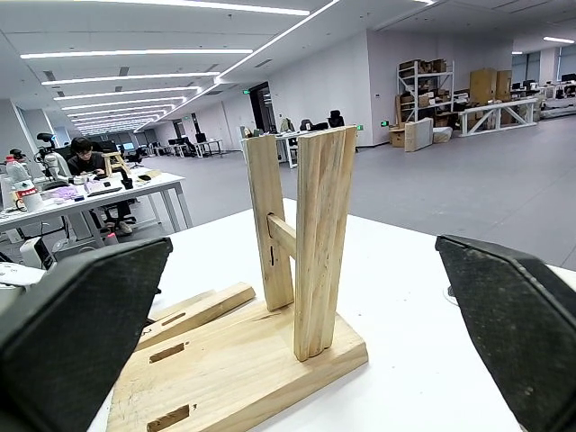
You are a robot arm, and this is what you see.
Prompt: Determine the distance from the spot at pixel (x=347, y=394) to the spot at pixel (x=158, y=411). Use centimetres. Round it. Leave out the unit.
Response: 17

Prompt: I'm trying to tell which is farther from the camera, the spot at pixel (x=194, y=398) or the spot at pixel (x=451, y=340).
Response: spot at pixel (x=451, y=340)

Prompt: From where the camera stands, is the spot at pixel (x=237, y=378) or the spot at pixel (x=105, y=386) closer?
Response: spot at pixel (x=105, y=386)

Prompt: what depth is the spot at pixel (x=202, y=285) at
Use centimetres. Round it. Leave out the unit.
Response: 50

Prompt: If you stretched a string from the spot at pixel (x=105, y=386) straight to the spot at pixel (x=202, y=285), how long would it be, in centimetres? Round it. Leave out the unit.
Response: 46

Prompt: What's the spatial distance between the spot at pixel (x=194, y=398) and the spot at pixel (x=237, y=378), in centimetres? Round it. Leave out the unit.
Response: 4

